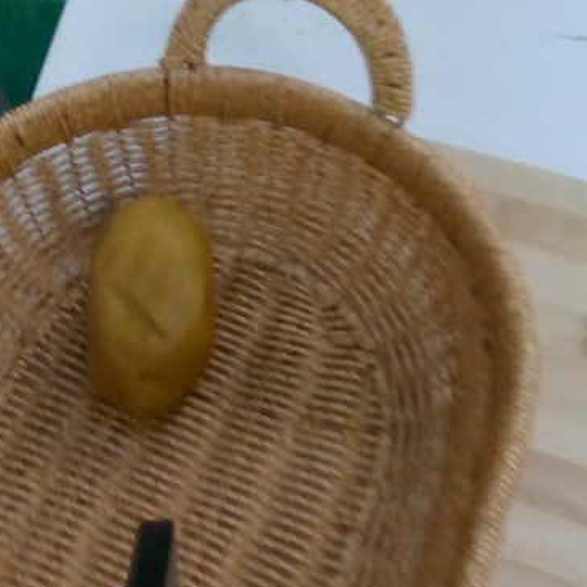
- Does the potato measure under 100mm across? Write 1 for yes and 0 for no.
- 1
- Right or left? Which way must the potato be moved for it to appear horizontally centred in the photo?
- Right.
